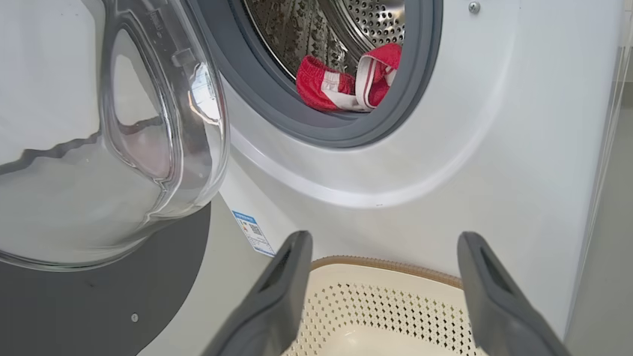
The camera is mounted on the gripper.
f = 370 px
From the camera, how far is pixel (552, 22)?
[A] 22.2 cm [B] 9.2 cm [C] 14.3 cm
[A]
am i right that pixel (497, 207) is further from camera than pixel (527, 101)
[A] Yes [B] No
[A]
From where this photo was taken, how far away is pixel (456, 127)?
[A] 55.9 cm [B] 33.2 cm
[B]
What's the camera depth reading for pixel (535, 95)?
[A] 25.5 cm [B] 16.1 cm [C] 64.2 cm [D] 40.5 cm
[A]
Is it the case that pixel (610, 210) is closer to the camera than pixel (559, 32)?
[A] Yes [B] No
[B]
